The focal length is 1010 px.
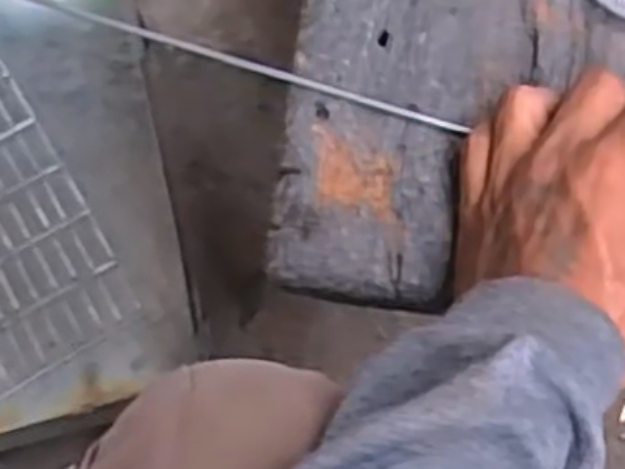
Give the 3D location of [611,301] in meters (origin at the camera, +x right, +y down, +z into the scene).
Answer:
(0.099, 0.022, 0.326)

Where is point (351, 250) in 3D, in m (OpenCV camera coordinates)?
(0.016, 0.006, 0.403)

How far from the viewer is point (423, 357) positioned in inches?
12.50

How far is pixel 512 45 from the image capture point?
0.428m

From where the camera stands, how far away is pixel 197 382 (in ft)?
1.170

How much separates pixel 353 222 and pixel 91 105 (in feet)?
1.292

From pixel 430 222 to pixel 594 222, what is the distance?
85 millimetres

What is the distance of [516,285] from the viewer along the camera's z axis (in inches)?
13.09

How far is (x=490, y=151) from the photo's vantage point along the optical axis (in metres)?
0.386

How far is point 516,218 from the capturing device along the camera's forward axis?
35.3cm

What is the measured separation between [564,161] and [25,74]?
49.7 cm

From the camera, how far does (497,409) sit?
0.280 metres

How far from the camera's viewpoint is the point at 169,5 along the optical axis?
88.0 centimetres

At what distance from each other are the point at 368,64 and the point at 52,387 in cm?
35.4

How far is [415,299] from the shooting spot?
1.313ft

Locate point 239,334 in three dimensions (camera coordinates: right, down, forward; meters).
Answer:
(-0.056, 0.079, 0.812)
